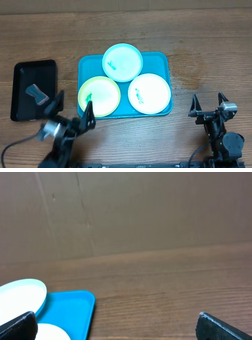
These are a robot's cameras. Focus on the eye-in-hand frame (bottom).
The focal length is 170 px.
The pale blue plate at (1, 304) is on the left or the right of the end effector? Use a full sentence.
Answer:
From the hand's current position, the pale blue plate at (1, 304) is to the left.
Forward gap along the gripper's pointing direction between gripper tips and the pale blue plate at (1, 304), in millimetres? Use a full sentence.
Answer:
Counting only the direction the gripper points, the pale blue plate at (1, 304) is ahead of the jaw tips by 263 mm.
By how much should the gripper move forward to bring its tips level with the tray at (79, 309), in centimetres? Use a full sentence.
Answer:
Ignoring sideways offset, the tray at (79, 309) is ahead of the fingertips along the gripper's axis by 22.7 cm.
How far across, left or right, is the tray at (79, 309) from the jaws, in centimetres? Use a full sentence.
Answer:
To be in line with the tray at (79, 309), the fingertips should slide 8.6 cm left.
